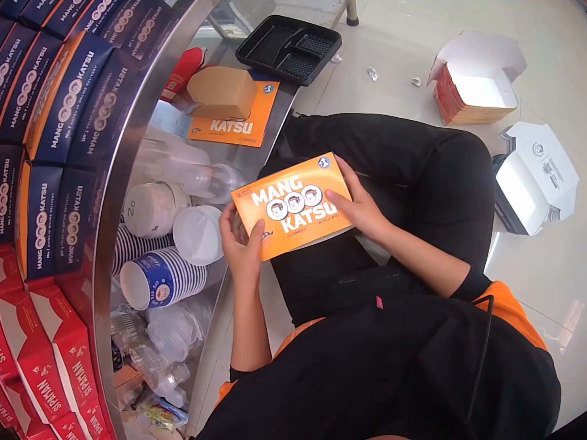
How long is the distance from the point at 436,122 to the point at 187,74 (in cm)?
71.9

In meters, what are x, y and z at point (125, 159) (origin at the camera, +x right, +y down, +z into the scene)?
(-0.174, -0.065, 0.205)

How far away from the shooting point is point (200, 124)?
1.866 feet

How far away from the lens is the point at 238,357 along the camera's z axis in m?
0.36

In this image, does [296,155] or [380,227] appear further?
[296,155]

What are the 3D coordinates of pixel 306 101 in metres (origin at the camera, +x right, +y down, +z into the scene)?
(0.037, -0.336, 0.636)

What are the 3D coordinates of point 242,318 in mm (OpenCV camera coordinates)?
(-82, 157, 364)

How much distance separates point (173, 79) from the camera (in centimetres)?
53.8

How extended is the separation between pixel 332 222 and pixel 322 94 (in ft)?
1.41

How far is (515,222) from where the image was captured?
412mm

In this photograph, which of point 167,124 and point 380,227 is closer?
point 380,227

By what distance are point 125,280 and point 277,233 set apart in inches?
14.31

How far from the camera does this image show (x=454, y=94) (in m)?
0.41

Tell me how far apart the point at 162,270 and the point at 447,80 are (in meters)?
0.77

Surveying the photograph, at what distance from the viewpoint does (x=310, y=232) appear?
1.283ft

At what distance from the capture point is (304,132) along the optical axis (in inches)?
21.78

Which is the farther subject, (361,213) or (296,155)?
(296,155)

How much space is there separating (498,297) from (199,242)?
57.4cm

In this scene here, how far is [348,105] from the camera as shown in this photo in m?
0.61

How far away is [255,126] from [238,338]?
443 millimetres

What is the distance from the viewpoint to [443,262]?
33.2 centimetres
